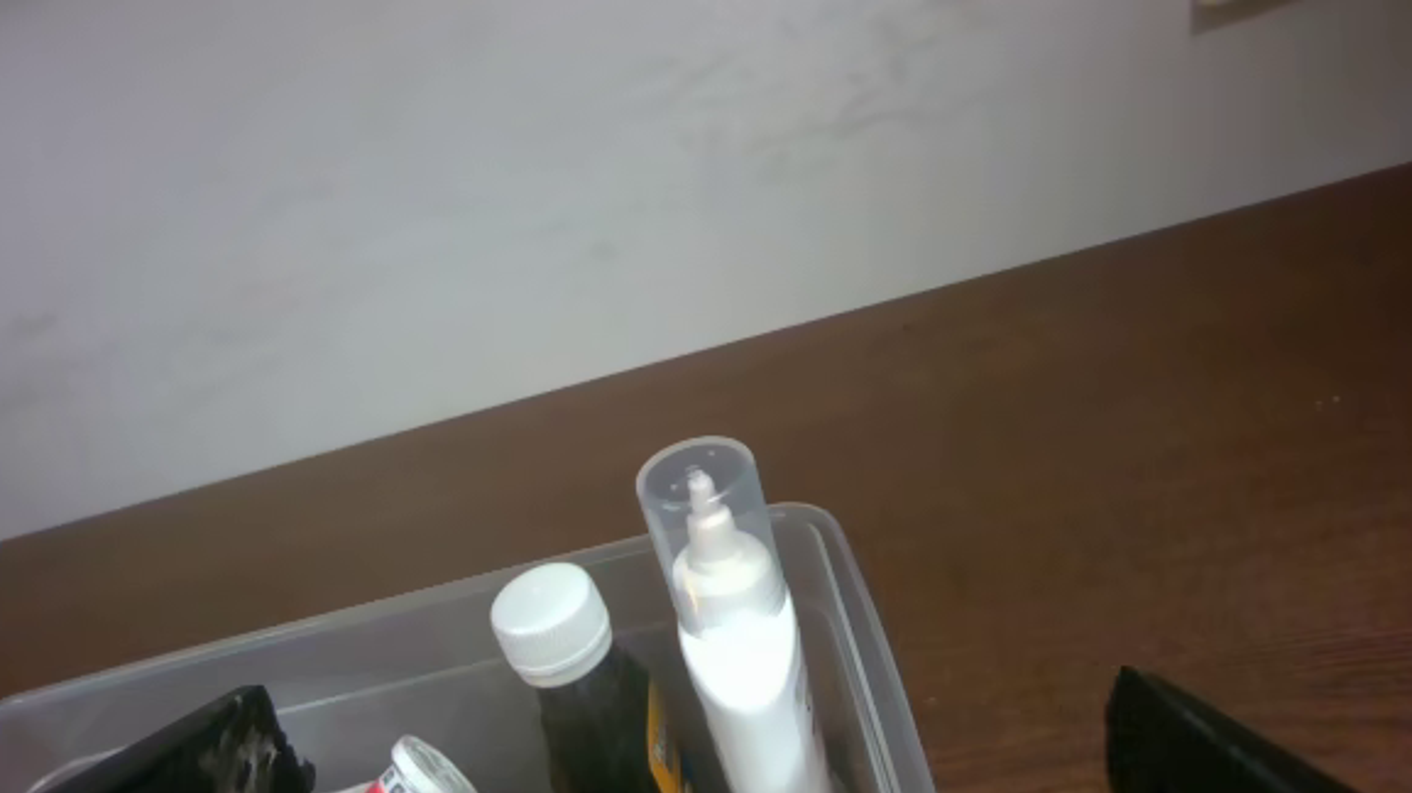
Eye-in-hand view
Edge to edge, how wide is the white ribbed cap at x=551, y=613? 0.029 meters
Pick the nearer of the white ribbed cap at x=551, y=613 and the container at x=387, y=669. the white ribbed cap
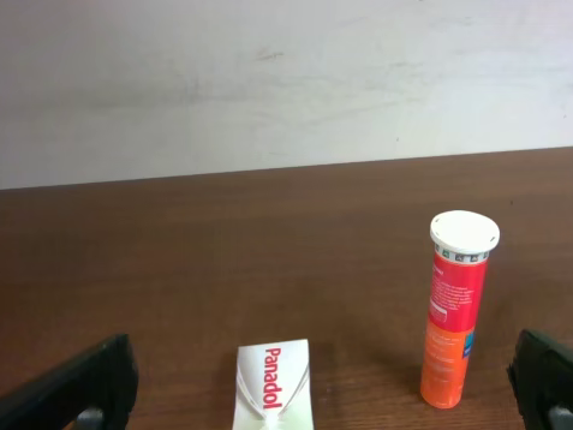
Edge to edge, how wide is the white cap at x=464, y=231? 0.035 meters
Pick the nearer of the white box at x=272, y=364 and the white cap at x=464, y=231. the white cap
